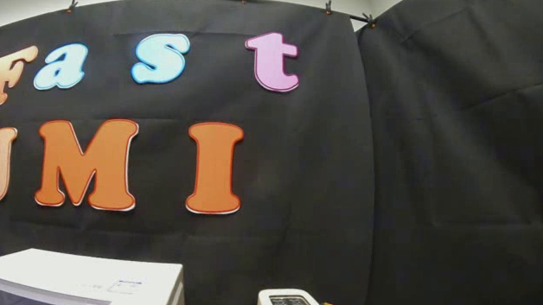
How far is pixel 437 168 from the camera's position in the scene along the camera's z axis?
0.715 metres

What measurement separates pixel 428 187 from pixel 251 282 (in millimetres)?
624

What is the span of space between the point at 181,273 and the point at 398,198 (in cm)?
70.3

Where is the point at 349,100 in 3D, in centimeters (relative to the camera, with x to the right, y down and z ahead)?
(28.4, -21.8, 96.0)

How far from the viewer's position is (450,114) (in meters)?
0.698

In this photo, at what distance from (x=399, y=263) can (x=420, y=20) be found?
3.168 feet

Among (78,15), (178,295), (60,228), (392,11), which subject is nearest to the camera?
(178,295)

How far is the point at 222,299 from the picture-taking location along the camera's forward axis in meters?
0.685

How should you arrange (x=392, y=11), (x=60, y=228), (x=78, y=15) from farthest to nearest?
(x=392, y=11) → (x=78, y=15) → (x=60, y=228)

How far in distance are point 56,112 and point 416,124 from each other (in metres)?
1.145

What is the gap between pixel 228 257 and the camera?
2.363 feet

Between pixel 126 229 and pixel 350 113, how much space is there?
2.750ft

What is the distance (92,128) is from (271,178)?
1.855ft

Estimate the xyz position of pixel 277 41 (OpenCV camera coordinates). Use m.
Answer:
(0.031, -0.458, 0.932)

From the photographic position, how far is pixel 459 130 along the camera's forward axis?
662 mm

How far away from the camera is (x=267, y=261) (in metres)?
0.749

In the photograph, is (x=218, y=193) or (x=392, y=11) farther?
(x=392, y=11)

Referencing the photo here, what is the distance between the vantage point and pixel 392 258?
0.773 m

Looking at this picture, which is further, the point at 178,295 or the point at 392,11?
the point at 392,11

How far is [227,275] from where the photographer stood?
707 millimetres

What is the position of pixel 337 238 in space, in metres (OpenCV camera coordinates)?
(0.216, 0.306, 0.820)

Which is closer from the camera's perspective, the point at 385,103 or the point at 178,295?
the point at 178,295

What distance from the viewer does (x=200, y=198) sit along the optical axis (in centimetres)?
73.4
